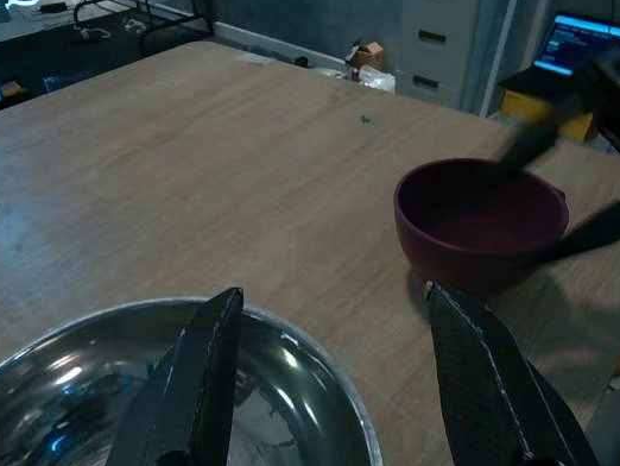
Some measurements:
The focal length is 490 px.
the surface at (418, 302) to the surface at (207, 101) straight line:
37.7 cm.
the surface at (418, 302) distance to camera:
32.0 cm.
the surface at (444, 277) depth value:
28.5 cm.
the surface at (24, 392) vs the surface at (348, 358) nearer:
The surface at (24, 392).
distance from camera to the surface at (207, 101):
57.2 cm.
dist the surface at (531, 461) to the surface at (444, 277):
22.5 cm.
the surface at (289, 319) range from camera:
31.0 cm.
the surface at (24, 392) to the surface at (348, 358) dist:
17.0 cm.
